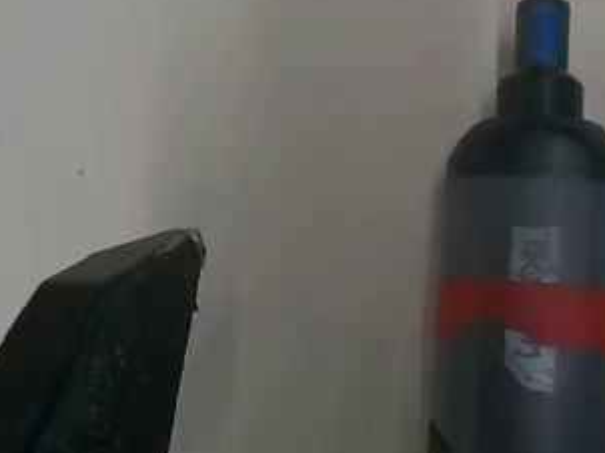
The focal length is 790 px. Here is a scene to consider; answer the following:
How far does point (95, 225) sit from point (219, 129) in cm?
3.2

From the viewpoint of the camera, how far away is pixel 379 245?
0.504ft

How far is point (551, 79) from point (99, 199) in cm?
9.5

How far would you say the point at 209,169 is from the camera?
6.45 inches

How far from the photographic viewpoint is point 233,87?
0.165 m

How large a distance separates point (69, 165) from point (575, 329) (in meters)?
0.109

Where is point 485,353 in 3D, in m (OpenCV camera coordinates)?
(0.030, 0.021, 0.126)

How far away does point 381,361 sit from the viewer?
0.151 m

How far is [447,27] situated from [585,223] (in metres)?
0.054

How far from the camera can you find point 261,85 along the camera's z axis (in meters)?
0.163

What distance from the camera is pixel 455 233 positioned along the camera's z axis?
135 millimetres

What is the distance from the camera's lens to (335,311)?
0.154m

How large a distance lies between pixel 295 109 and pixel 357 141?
0.048 feet

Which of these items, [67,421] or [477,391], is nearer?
[67,421]

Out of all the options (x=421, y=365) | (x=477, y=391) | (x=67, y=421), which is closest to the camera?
(x=67, y=421)

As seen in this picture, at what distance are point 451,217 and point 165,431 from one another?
6.6 centimetres

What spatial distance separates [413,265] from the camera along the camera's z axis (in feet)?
0.499

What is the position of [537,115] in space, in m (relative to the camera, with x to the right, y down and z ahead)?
(0.040, -0.019, 0.131)

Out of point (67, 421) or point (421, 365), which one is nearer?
point (67, 421)

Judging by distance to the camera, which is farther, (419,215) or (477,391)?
(419,215)

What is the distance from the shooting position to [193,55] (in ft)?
0.550

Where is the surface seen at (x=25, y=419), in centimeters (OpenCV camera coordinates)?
(-2.1, 1.5, 6.5)

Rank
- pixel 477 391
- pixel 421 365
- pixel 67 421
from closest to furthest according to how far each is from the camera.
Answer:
pixel 67 421
pixel 477 391
pixel 421 365
